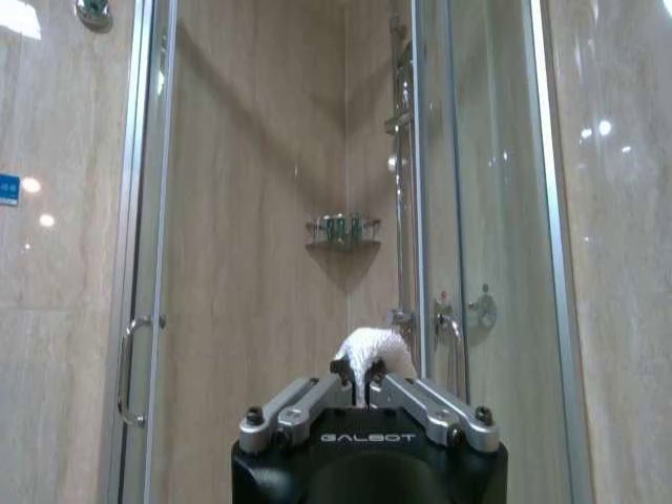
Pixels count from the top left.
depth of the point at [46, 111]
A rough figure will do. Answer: Approximately 1003 millimetres.
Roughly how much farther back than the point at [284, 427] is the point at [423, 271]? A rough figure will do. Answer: Approximately 471 millimetres.
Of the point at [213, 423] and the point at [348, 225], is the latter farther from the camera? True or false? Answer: True.
